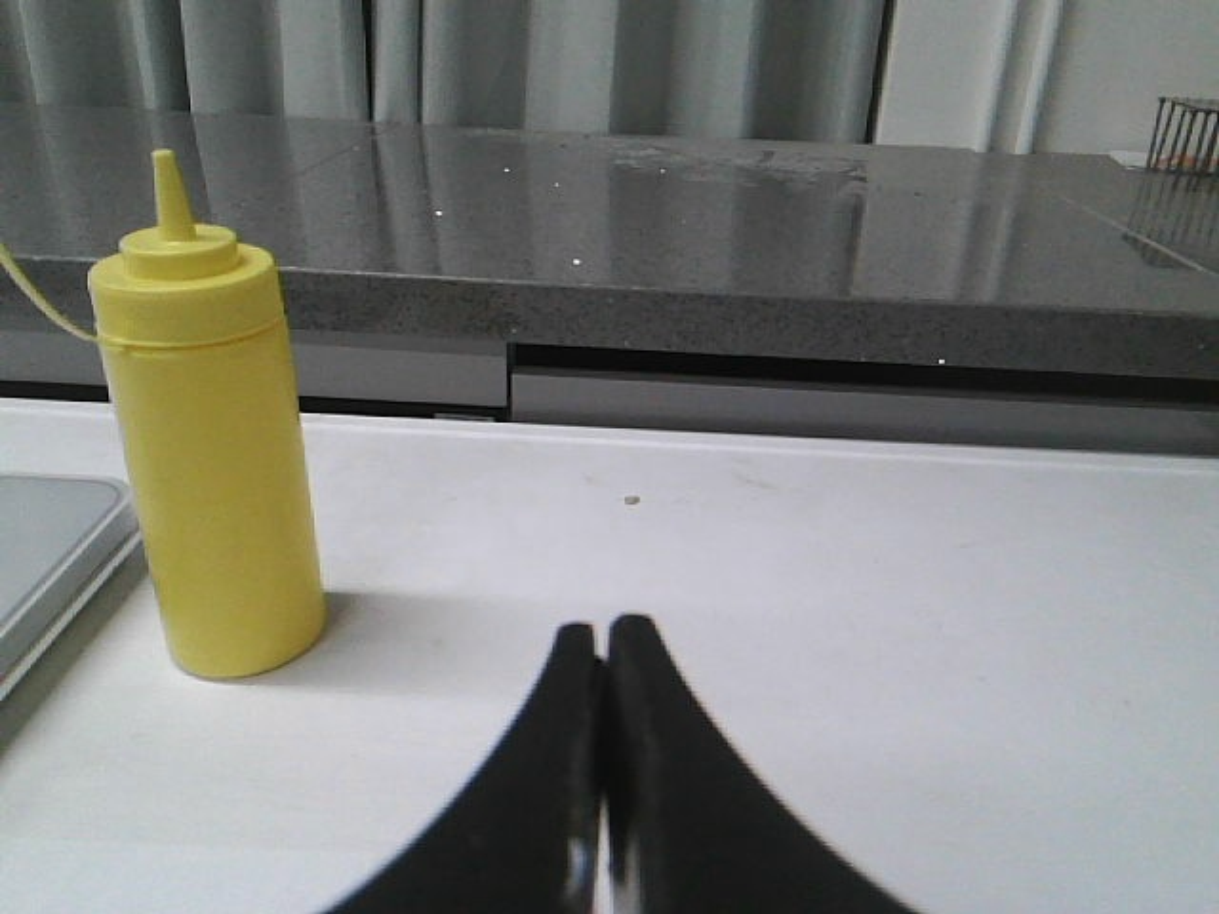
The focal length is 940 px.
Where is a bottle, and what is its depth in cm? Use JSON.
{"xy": [206, 459], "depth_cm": 32.7}
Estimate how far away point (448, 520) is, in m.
0.496
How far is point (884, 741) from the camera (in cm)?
35.7
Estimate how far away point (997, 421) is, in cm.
59.9
